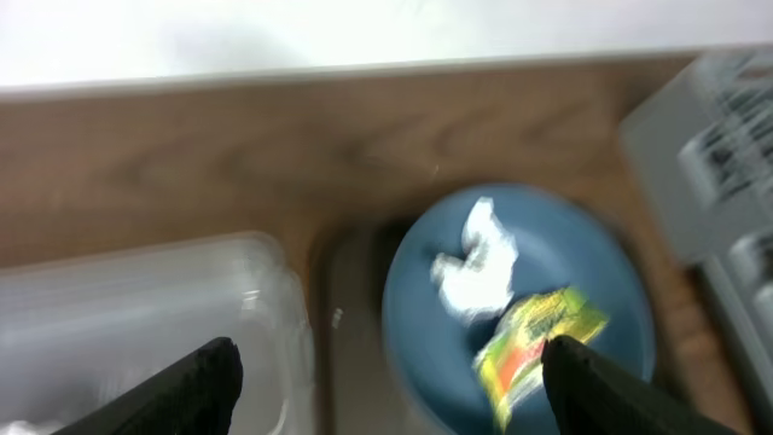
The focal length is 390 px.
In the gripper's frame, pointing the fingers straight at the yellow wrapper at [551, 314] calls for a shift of 0.135 metres to the right and 0.142 metres down.
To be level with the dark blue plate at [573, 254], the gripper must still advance 0.217 metres.
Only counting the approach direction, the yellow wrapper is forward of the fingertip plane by 0.186 metres.
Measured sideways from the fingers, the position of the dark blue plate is 0.157 metres to the right.
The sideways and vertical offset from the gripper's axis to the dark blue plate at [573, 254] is 0.157 metres to the right and 0.103 metres down.
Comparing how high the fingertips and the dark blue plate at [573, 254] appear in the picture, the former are lower.
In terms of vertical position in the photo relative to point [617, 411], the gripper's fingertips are further up.
